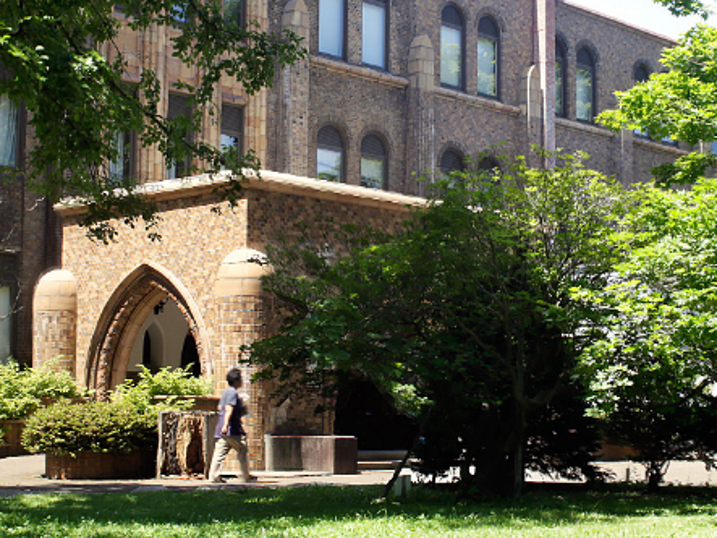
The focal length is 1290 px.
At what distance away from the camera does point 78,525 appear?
1160cm

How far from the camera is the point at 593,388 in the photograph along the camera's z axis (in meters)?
14.7

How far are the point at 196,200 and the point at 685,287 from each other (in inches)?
398

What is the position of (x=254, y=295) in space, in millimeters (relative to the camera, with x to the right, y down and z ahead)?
(-1590, 407, 19931)

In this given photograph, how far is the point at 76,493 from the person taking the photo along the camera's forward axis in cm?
1556

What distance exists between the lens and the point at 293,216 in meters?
20.8

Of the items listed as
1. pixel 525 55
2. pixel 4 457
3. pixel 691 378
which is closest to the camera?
pixel 691 378

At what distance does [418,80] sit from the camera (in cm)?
3284

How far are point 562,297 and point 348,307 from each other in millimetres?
2903

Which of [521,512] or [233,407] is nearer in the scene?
[521,512]

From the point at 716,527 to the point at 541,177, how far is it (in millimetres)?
4834

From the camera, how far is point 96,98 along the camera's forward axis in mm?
12875

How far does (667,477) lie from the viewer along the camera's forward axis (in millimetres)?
21068

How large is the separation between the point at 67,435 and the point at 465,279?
21.7 ft

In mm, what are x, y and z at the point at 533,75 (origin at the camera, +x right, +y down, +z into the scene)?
(4875, -5391, 35713)

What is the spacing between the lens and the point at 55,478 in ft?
59.2

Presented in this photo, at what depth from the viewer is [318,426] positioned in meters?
21.1

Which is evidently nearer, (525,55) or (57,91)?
(57,91)

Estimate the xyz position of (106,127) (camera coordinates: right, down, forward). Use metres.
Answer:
(-2.65, -1.49, 13.57)

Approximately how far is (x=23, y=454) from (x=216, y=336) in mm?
4528

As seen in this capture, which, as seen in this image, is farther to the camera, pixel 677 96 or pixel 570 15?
pixel 570 15

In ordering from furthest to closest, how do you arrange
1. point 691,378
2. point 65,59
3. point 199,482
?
point 199,482 → point 691,378 → point 65,59

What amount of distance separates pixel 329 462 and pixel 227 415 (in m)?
2.85
